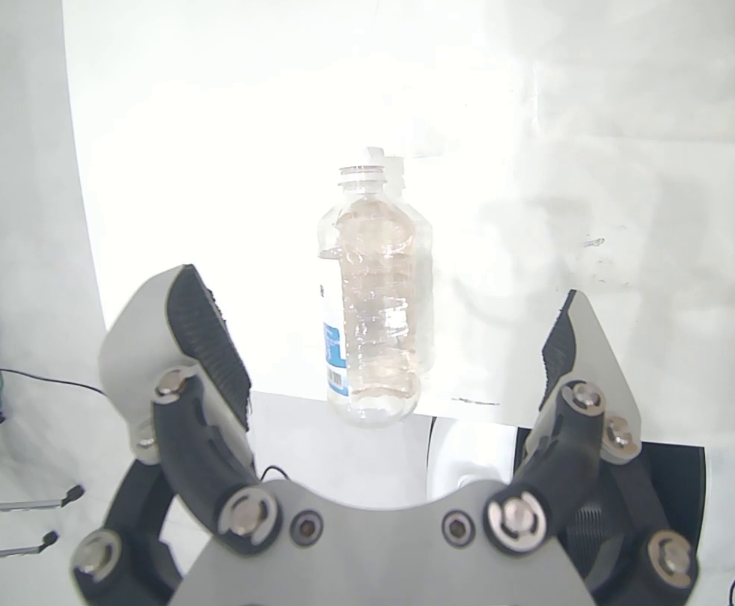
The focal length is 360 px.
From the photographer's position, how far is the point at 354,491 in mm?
1168

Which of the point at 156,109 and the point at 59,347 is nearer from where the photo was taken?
the point at 156,109

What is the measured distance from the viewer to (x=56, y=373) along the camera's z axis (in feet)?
4.390

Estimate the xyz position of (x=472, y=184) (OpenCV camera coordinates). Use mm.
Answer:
(72, -81, 237)

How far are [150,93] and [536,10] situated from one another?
29.2cm

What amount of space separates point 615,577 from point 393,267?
0.192 m

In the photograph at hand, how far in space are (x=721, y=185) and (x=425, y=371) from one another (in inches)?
9.29

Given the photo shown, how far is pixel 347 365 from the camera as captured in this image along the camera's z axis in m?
0.236

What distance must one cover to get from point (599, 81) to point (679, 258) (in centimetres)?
12.6

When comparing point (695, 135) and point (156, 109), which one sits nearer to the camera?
point (695, 135)

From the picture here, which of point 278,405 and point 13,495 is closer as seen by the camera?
point 278,405

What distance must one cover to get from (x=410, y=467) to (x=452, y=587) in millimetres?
1143

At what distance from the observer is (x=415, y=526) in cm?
5.8

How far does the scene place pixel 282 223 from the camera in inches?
11.06

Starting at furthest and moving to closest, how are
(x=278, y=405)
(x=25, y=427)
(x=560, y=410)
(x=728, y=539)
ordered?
1. (x=25, y=427)
2. (x=278, y=405)
3. (x=728, y=539)
4. (x=560, y=410)

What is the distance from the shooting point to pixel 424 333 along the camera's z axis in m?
0.279

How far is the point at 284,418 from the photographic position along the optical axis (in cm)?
116.3

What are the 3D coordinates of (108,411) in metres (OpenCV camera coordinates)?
(-0.929, 0.389, 1.318)

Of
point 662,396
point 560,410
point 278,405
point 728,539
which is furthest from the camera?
point 278,405

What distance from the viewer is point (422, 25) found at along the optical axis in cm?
21.4

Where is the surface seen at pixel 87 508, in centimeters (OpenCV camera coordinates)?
(-117.9, 86.7, 153.5)

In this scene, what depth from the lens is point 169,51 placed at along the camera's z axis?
0.263 meters

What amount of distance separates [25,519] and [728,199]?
2.647 m
